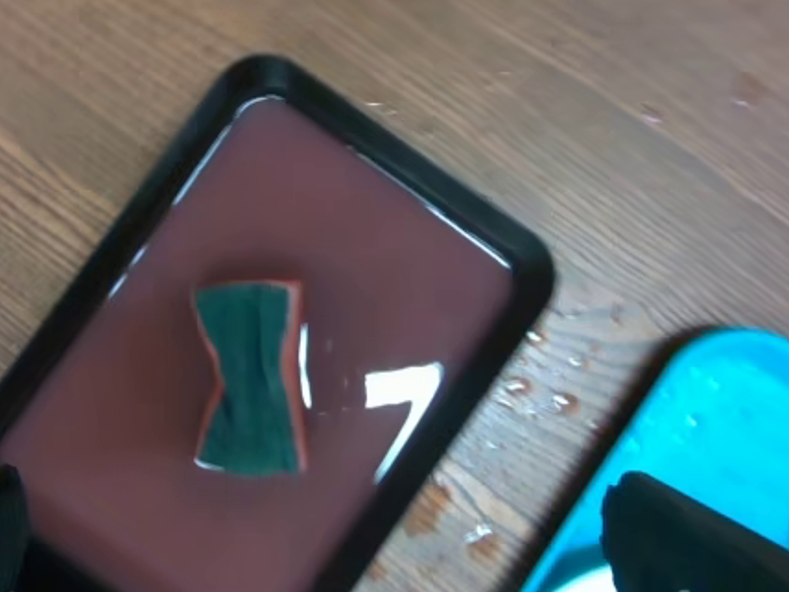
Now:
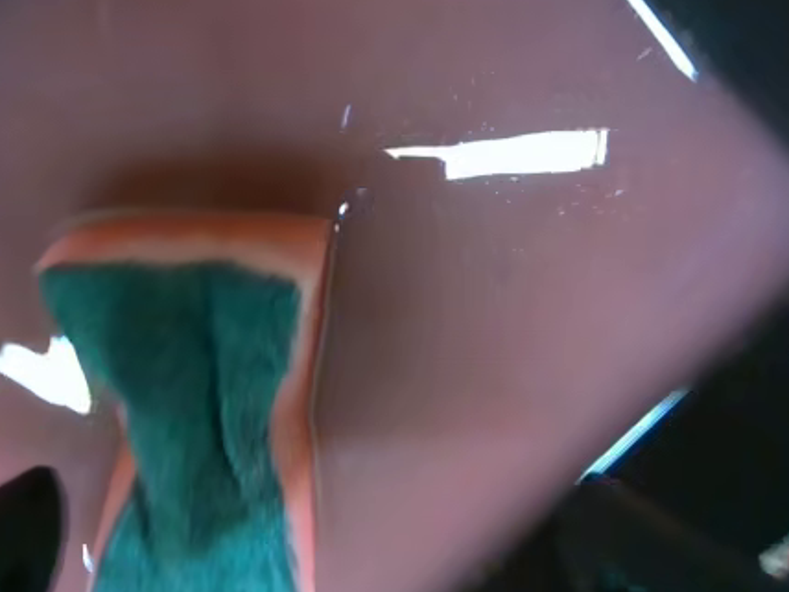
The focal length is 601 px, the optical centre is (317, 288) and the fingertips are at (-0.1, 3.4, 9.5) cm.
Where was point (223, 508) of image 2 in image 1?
[261, 394]
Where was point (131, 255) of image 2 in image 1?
[229, 284]
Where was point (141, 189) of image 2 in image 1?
[232, 268]
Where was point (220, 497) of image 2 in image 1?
[260, 388]
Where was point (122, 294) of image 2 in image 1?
[223, 297]
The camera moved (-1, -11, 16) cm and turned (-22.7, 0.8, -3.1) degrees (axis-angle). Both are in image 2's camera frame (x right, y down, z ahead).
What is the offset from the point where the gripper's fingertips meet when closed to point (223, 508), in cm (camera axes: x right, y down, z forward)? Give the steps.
Match in image 1: (261, 394)
Lens distortion: small
Without the rotation = (261, 394) rotated by (22.7, -0.8, 3.1) degrees = (253, 149)
Parallax in y = 149 - 508 = -359 px
Pixels from centre = 149 - 288 = -139 px
Depth = (focal length × move down - pixels from centre × move ahead) / parallax = (601 × (-11) - (-139) × 16) / (-359) = (-6611 - (-2224)) / (-359) = -4387 / (-359) = 12.2 cm
Right of the camera = (x - centre x) × depth / focal length = (223 - 317) × 12.2 / 601 = -1.9 cm
Down from the camera = (y - centre y) × depth / focal length = (508 - 288) × 12.2 / 601 = 4.5 cm
From the fingertips = (right, down, depth) - fingertips = (-1.9, 4.5, 12.2) - (-0.1, 3.4, 9.5) = (-1.8, 1.1, 2.7) cm
Would the fingertips close on that exact spot? no
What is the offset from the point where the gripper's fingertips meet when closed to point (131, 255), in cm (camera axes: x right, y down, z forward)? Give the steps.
Match in image 1: (229, 284)
Lens distortion: small
Without the rotation = (229, 284) rotated by (22.7, -0.8, 3.1) degrees = (219, 26)
Parallax in y = 26 - 255 = -229 px
Pixels from centre = 26 - 288 = -262 px
Depth = (focal length × move down - pixels from centre × move ahead) / parallax = (601 × (-11) - (-262) × 16) / (-229) = (-6611 - (-4192)) / (-229) = -2419 / (-229) = 10.6 cm
Right of the camera = (x - centre x) × depth / focal length = (131 - 317) × 10.6 / 601 = -3.3 cm
Down from the camera = (y - centre y) × depth / focal length = (255 - 288) × 10.6 / 601 = -0.6 cm
From the fingertips = (right, down, depth) - fingertips = (-3.3, -0.6, 10.6) - (-0.1, 3.4, 9.5) = (-3.2, -4.0, 1.1) cm
Would the fingertips close on that exact spot? no
